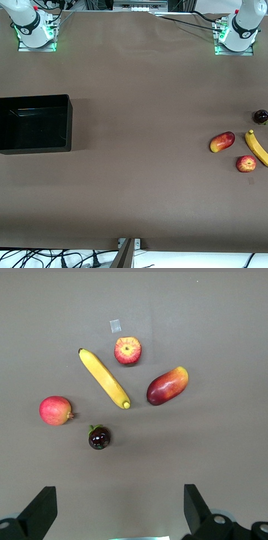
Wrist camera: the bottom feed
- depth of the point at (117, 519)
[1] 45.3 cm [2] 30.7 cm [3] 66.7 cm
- 3
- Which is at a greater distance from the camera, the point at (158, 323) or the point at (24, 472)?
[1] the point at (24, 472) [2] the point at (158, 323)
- 1
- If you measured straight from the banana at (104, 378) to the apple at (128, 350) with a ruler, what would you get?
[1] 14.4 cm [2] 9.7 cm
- 2
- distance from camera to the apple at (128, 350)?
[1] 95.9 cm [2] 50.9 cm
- 2
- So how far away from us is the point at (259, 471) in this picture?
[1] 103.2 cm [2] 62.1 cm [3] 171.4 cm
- 2
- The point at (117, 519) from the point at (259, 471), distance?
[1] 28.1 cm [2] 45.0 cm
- 2
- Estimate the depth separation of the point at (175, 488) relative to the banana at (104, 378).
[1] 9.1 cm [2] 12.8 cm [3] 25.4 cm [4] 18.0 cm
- 1
